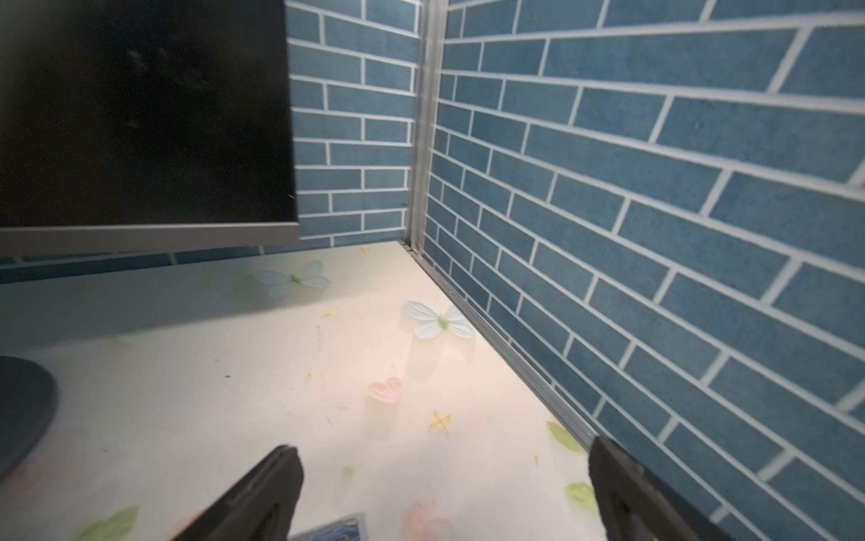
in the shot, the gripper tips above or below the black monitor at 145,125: below
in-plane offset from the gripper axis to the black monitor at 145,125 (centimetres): 17 left and 8 up
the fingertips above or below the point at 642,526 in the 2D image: above
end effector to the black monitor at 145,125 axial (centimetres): 12
